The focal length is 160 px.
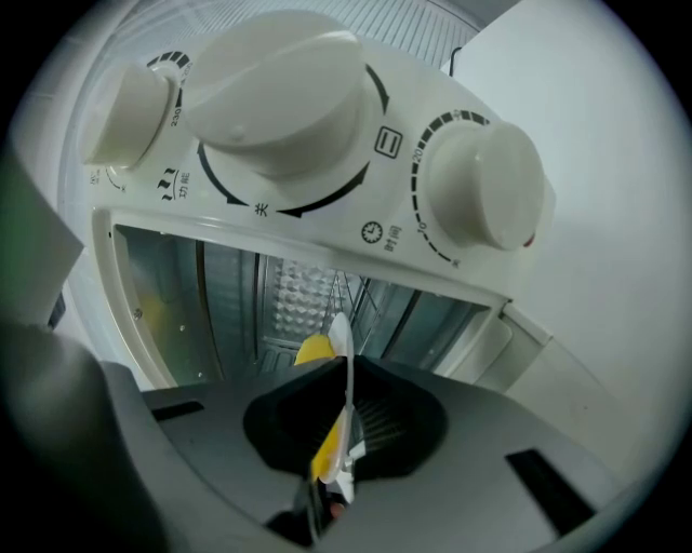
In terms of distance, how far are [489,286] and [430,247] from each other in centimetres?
4.2

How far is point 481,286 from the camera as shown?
62 mm

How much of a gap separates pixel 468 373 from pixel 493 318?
0.05 m

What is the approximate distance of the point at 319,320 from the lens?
358 millimetres

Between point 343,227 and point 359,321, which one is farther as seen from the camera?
point 359,321

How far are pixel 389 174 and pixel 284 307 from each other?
322 millimetres

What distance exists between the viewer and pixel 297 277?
0.31m

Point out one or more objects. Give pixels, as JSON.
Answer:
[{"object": "yellow food", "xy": [314, 350]}, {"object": "plate", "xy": [343, 342]}]

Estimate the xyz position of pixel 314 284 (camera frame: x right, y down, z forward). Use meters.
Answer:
(-0.069, 0.018, 0.321)

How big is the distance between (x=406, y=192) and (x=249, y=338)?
32.4 centimetres

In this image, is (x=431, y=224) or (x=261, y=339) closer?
(x=431, y=224)

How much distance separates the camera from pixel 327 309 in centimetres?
35.1

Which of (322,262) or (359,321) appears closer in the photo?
(322,262)

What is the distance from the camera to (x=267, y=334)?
33.9cm

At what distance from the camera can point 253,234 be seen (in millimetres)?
46

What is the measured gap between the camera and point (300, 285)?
314 mm

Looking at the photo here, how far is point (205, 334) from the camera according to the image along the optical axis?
4.72 inches

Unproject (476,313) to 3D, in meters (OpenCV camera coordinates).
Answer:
(0.084, 0.025, 0.090)
